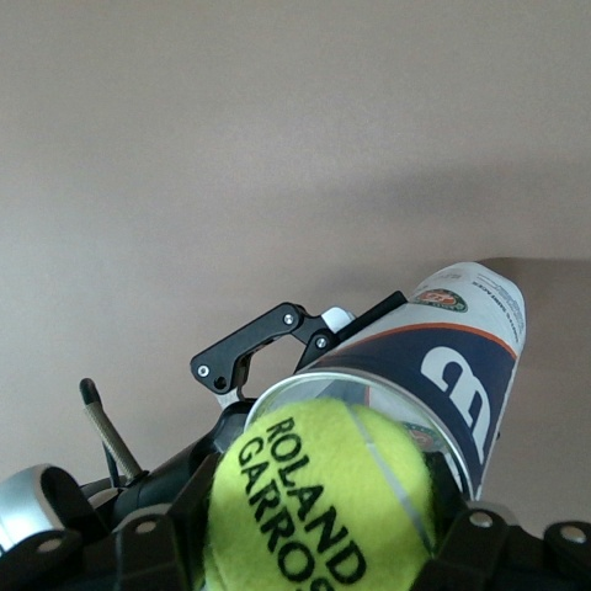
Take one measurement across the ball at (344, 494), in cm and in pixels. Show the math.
Actual size ≈ 5.6 cm
Edge pixels: (211, 494), (432, 494)
Size in pixels = 432 - 211 = 221 px
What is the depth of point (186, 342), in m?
0.504
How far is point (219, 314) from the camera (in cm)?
46.5
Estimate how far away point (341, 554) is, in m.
0.103
